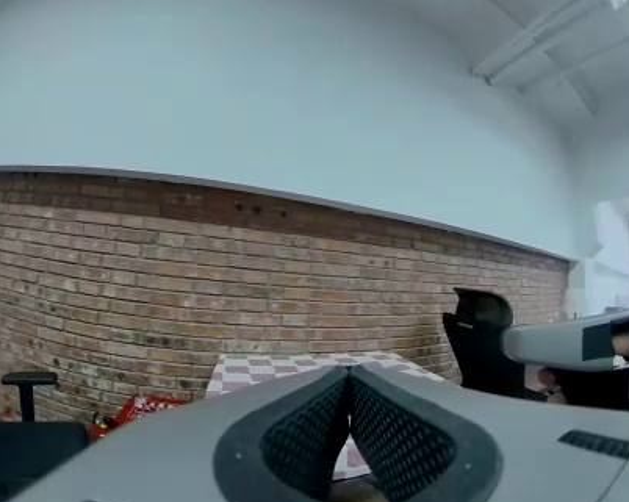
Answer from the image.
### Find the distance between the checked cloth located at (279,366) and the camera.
84.9 cm.

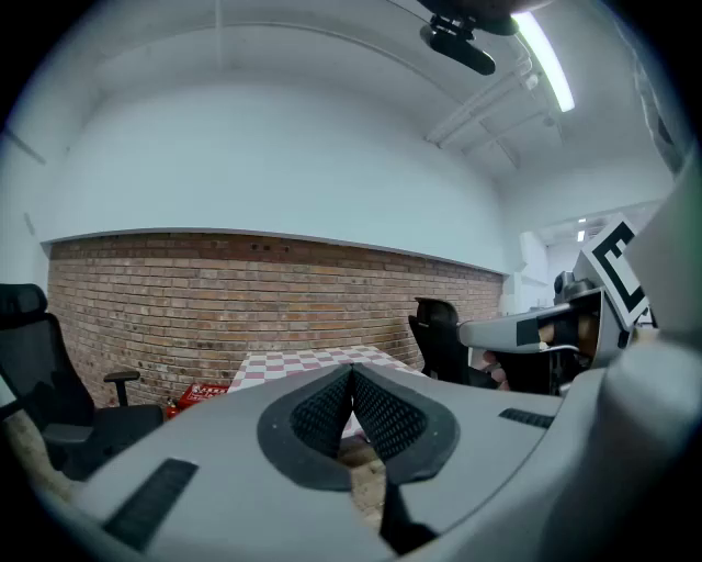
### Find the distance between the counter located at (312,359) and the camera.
83.5 cm.

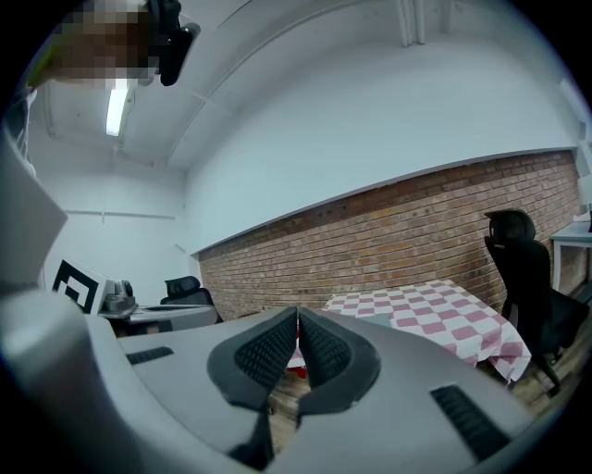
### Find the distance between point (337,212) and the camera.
100.2 cm.

